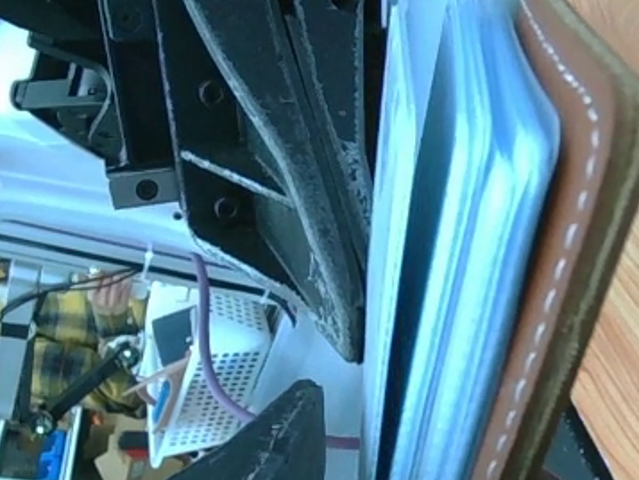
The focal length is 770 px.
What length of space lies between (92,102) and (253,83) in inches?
7.02

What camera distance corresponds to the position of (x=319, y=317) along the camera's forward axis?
0.17 m

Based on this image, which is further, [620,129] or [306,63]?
[306,63]

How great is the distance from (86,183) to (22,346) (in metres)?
0.48

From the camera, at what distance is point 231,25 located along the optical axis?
0.17 meters

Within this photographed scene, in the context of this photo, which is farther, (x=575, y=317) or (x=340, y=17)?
(x=340, y=17)

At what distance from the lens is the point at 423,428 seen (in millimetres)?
76

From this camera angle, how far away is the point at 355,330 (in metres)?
0.15

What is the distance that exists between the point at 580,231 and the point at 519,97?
0.01 meters

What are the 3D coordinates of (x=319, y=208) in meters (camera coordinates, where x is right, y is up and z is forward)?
(0.001, 0.006, 0.156)

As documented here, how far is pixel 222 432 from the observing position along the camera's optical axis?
3.390ft

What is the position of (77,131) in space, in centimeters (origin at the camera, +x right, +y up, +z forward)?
(-10.0, 4.5, 34.3)

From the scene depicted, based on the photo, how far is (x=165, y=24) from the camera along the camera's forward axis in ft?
0.62

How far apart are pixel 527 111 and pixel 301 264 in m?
0.12

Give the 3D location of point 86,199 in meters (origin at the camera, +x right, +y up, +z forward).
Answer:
(-0.146, 0.024, 0.514)

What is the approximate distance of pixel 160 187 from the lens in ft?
0.70

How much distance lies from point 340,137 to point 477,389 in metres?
0.10

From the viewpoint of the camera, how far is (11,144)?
47.0cm

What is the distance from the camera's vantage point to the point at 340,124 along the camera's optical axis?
6.53 inches

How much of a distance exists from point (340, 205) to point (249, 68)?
0.03 metres

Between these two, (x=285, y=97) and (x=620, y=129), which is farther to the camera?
(x=285, y=97)
